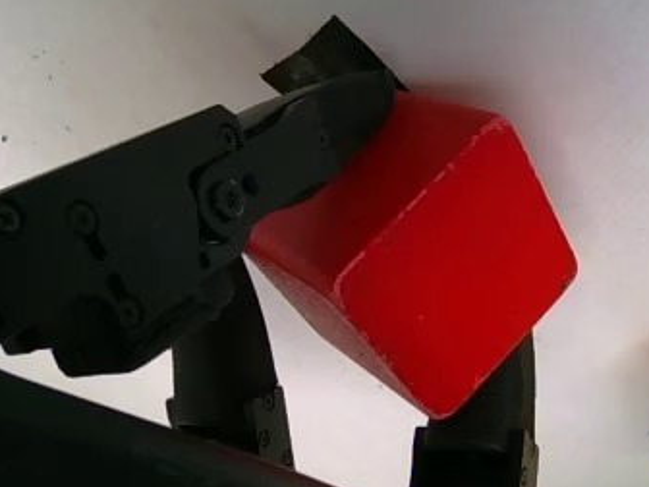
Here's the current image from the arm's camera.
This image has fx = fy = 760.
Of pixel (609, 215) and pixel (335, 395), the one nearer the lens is pixel (609, 215).
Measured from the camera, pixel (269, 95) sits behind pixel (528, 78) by 3.3 cm.
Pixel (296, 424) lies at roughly 35.0 cm from the camera.
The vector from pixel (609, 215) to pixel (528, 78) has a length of 4.3 cm.
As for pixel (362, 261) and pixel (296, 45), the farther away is pixel (296, 45).
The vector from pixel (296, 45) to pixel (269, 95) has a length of 1.9 cm.
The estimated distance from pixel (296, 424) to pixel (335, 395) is 4.7 cm.
